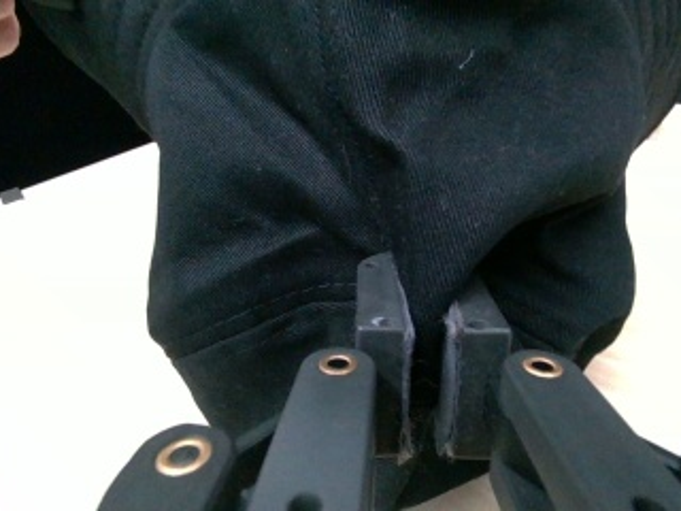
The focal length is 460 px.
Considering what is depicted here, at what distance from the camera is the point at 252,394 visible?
0.400 ft

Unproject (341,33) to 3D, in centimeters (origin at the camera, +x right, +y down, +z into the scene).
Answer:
(0.0, -4.0, 8.2)

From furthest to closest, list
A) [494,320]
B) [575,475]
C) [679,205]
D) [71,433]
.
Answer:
[679,205], [71,433], [494,320], [575,475]

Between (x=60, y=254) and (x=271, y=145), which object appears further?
(x=60, y=254)

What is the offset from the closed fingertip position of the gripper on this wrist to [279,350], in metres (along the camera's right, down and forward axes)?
(-0.030, 0.017, 0.002)

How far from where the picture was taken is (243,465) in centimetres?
6.1

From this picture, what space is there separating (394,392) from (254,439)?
0.082 ft

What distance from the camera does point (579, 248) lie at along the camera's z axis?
104 mm

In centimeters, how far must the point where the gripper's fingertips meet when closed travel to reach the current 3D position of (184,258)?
5.4

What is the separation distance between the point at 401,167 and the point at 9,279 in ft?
1.326

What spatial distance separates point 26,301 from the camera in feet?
1.139

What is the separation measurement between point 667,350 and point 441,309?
6.94 inches

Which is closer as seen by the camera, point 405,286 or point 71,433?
point 405,286

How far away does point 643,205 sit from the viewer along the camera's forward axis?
0.301 m

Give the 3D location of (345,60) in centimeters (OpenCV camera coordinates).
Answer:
(0.1, -3.5, 8.3)

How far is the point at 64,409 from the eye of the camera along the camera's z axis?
244 mm

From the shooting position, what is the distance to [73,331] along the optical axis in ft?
0.993

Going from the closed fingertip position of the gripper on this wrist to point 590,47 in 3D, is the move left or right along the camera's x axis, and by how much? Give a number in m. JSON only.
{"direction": "right", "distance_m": 0.034}

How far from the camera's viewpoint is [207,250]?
4.37 inches

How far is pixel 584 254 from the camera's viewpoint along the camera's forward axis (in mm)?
103

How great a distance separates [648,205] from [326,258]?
29.0 centimetres

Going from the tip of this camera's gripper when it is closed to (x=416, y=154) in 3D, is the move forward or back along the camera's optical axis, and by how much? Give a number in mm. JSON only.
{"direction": "back", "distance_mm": 26}

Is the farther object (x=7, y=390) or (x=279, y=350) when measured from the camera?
(x=7, y=390)

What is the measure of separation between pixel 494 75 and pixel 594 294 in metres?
0.054

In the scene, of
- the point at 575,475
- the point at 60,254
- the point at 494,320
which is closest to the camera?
the point at 575,475

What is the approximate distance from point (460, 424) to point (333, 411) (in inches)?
1.18

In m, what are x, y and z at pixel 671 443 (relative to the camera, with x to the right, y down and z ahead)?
(0.124, 0.071, 0.166)
